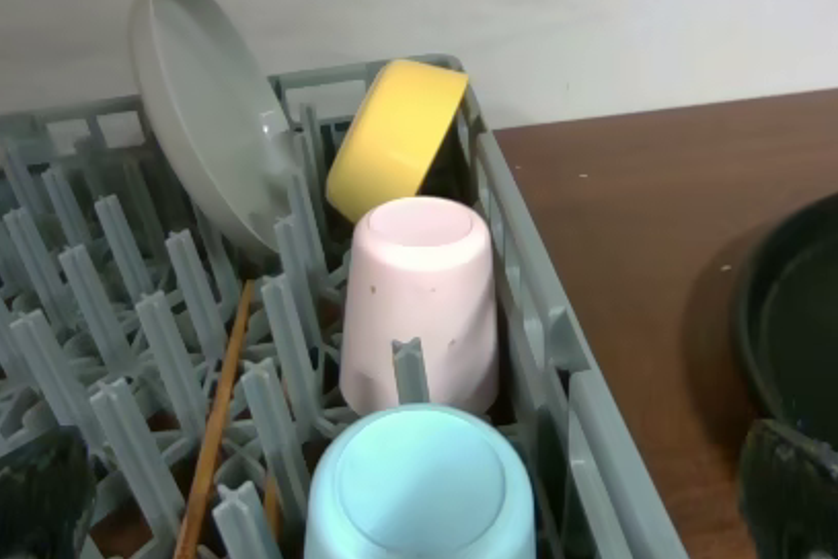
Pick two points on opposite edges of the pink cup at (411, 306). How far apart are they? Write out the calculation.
Actual span ≈ 6.2 cm
Endpoints: (346, 306), (493, 306)
Apparent span = 493 − 346 = 147 px
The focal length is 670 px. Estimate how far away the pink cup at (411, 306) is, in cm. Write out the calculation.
Depth = focal length × actual span ÷ apparent span = 670 × 6.2 ÷ 147 = 28.3 cm
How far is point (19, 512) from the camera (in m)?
0.078
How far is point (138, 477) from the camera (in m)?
0.249
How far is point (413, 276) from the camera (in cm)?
26.0
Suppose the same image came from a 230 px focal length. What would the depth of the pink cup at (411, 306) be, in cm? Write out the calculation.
Depth = focal length × actual span ÷ apparent span = 230 × 6.2 ÷ 147 = 9.7 cm
